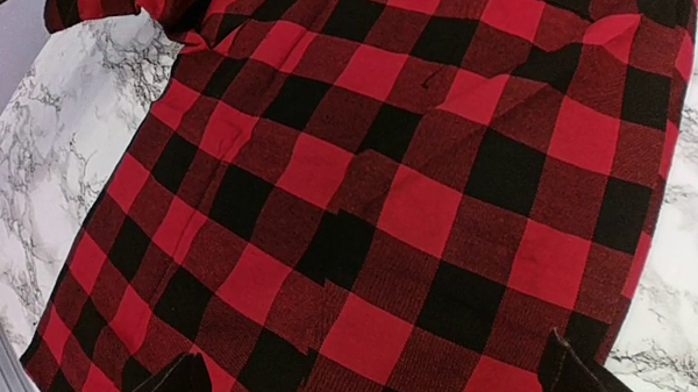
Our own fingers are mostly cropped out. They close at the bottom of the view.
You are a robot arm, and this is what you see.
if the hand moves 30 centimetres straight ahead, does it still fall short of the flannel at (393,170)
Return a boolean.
False
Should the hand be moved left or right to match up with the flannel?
Right
